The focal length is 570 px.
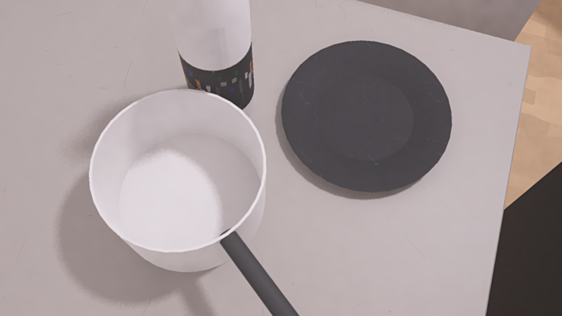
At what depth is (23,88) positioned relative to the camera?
2.683 ft

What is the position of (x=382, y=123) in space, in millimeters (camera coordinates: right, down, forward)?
(142, -48, 798)

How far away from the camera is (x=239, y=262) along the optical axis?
60.3cm

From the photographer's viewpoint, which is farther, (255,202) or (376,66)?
(376,66)

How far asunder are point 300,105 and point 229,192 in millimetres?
158

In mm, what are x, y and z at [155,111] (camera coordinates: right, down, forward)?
(-156, -58, 716)

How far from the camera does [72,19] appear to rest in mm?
865

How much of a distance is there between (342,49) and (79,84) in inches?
14.99

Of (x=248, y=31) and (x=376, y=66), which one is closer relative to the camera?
(x=248, y=31)

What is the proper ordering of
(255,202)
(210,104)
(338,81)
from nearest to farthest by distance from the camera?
(255,202) < (210,104) < (338,81)

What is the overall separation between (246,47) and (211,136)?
175 millimetres

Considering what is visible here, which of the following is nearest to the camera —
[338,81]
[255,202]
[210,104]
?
[255,202]

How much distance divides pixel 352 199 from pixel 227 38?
281 mm

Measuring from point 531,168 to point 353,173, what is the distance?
1.023 meters

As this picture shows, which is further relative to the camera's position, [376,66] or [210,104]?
[376,66]

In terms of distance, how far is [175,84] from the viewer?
0.823m

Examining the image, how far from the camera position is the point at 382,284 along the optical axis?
71.4 centimetres

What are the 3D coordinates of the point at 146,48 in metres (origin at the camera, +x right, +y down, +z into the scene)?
(-0.199, -0.162, 0.846)

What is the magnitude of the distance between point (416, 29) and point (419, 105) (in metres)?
0.135

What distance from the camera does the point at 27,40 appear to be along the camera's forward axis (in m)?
0.850

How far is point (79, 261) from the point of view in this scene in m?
0.721

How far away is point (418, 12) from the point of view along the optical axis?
3.404 ft

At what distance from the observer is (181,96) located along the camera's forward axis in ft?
2.293
